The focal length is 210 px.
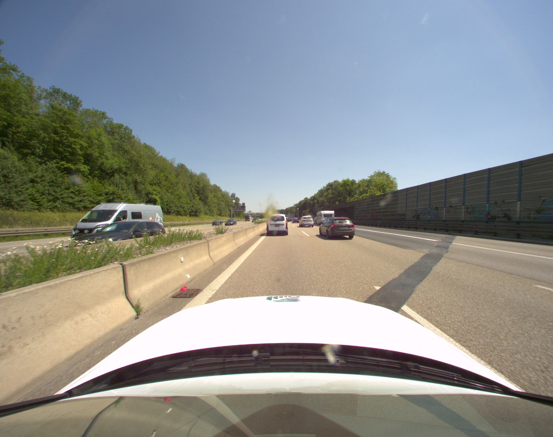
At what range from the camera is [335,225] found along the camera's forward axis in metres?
13.1

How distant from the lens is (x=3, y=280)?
8.66 feet

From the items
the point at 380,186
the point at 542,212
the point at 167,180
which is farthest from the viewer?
the point at 167,180

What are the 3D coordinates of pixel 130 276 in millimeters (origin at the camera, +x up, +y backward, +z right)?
(-927, -3271, -2372)

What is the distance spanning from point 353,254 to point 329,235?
5.77 metres

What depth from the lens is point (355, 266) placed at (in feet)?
19.8

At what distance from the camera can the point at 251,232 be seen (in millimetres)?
15499

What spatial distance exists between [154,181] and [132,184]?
13.6 m

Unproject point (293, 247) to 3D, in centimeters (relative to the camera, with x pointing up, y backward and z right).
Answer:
(-144, -1004, 63)

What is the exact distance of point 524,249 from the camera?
867 centimetres

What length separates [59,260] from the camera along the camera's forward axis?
288 centimetres

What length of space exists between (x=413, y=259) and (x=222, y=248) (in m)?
6.87

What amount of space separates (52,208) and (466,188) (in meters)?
44.7

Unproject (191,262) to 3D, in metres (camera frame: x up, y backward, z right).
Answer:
(-1.18, -5.42, -2.33)

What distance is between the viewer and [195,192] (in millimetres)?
77532

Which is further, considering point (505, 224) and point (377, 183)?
point (377, 183)

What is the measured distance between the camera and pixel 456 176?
18.4 m

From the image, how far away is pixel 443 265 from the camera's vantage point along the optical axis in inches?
242

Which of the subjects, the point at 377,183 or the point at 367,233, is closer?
the point at 367,233

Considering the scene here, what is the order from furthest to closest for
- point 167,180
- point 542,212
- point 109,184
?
point 167,180
point 109,184
point 542,212

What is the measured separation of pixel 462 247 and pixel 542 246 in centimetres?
383

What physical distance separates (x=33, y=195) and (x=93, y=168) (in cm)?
1554

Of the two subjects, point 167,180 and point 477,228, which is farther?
point 167,180
